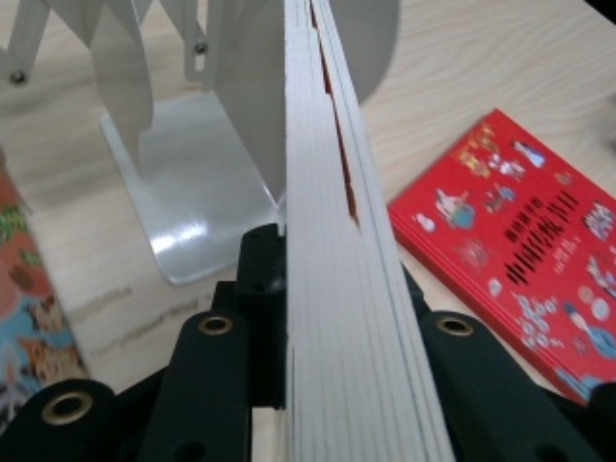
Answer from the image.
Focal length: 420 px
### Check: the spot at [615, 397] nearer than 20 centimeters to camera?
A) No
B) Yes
B

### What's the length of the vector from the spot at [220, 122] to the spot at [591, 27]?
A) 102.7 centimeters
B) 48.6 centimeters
B

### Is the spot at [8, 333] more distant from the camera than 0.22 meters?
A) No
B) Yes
A

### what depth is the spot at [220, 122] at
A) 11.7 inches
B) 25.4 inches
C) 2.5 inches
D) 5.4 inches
A

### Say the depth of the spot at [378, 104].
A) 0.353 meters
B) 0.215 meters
A

